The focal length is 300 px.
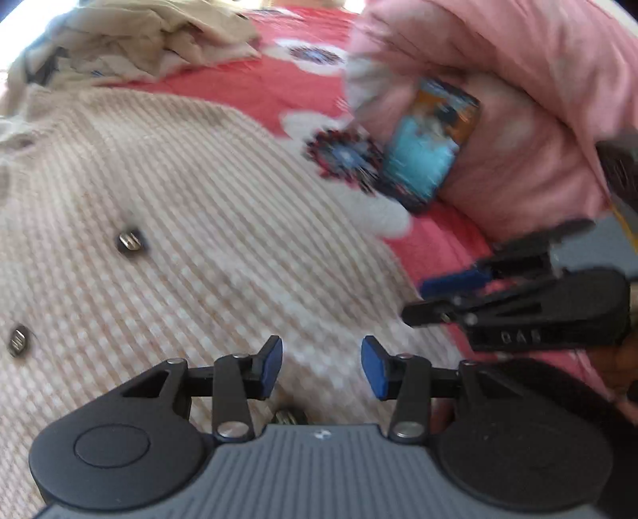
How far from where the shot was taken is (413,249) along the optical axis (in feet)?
0.969

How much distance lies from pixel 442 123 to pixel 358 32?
0.158 m

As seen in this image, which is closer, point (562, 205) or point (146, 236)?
point (146, 236)

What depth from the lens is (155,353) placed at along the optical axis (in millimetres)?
155

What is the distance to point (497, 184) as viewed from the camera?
11.56 inches

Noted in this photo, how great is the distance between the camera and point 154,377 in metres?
0.079

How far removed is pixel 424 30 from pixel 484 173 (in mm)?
177

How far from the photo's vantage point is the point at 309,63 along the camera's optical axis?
0.486 metres

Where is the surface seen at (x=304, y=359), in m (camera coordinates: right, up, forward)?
(-0.011, -0.055, 0.180)

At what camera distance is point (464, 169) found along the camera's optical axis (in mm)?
303

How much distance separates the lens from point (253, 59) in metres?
0.444

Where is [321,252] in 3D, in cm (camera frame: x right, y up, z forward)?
(-0.1, 1.5, 22.6)

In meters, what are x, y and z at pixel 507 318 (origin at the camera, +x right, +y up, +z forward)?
(0.082, -0.021, 0.113)

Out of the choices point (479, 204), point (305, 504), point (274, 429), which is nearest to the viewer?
point (305, 504)

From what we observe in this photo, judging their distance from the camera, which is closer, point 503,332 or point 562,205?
point 503,332

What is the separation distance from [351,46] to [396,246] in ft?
0.851

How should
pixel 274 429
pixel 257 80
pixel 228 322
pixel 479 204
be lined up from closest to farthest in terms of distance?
pixel 274 429 < pixel 228 322 < pixel 479 204 < pixel 257 80

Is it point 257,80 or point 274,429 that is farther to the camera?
point 257,80

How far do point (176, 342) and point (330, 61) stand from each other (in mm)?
626

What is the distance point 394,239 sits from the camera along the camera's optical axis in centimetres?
29.4

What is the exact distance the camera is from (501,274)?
0.173 metres

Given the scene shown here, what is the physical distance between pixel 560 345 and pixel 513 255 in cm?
8.4

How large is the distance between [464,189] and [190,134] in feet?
1.034
